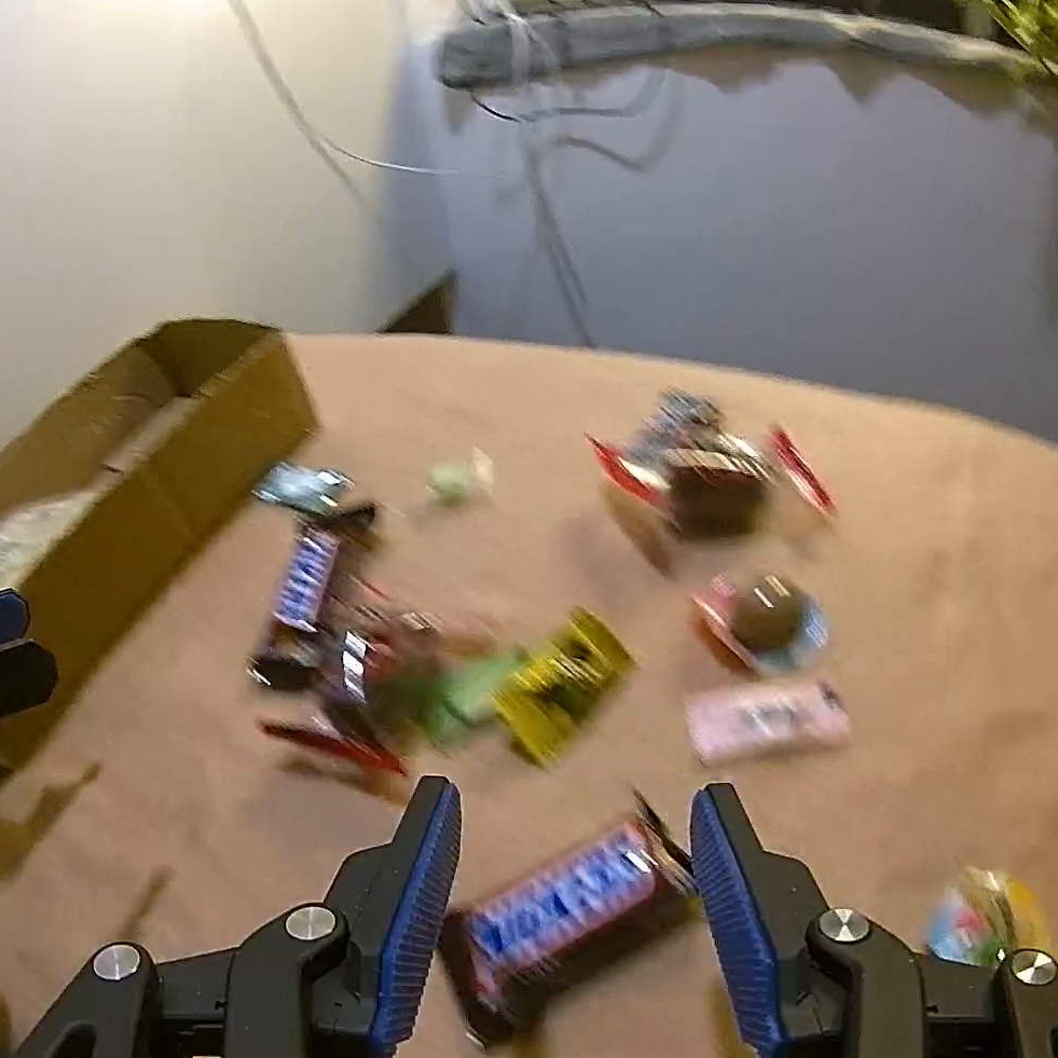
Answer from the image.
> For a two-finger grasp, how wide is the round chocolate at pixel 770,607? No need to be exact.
It measures about 1 in.
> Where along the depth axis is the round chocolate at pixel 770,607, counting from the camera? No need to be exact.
About 8 in.
